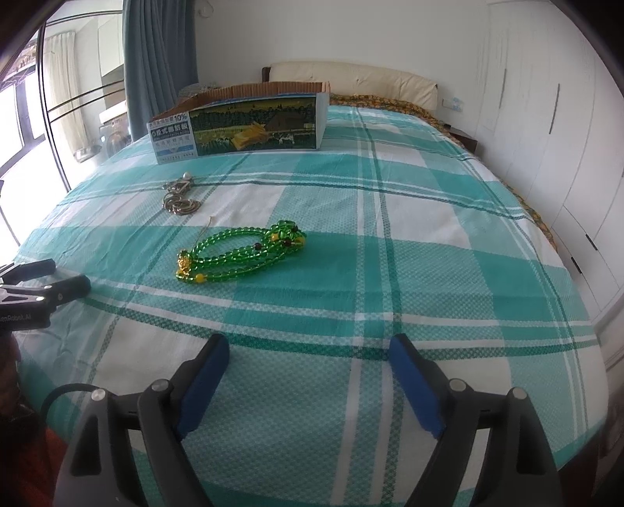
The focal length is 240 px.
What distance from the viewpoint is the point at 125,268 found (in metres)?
0.158

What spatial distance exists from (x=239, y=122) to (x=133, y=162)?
0.274 meters

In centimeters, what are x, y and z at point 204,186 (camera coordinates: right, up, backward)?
(-11.8, 9.6, -24.5)

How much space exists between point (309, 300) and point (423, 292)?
0.240ft

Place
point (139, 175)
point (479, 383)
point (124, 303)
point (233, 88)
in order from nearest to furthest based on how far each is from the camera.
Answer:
1. point (479, 383)
2. point (124, 303)
3. point (139, 175)
4. point (233, 88)

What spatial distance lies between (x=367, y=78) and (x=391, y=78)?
0.759 feet

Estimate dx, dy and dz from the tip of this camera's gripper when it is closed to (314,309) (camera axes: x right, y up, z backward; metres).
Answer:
(0.003, 0.014, -0.006)

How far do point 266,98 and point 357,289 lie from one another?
0.272 m

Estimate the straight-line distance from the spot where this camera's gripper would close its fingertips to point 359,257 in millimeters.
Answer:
67

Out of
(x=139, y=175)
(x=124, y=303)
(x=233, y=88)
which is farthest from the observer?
(x=233, y=88)

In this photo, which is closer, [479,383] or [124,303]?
[479,383]

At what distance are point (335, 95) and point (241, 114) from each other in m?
2.031

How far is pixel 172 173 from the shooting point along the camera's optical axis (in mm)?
286

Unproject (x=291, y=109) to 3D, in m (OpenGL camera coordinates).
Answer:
(-0.022, 0.212, -0.265)

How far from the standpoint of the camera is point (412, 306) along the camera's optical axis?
5.29 inches

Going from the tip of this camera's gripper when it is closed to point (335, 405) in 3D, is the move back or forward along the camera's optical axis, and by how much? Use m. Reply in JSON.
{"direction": "back", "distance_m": 0.031}

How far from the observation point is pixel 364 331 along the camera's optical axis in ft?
0.407

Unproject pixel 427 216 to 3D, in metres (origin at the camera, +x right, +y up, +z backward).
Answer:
(0.112, 0.050, -0.200)

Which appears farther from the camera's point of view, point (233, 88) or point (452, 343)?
point (233, 88)

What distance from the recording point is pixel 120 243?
0.592 feet

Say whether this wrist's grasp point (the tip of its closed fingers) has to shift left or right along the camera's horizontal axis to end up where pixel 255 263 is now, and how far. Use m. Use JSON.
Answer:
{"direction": "left", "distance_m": 0.035}

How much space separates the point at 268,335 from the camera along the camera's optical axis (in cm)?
12.4

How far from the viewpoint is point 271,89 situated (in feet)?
1.267

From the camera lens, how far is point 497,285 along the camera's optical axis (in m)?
0.142

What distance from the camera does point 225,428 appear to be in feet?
0.290

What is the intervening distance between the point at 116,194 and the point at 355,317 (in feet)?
1.218
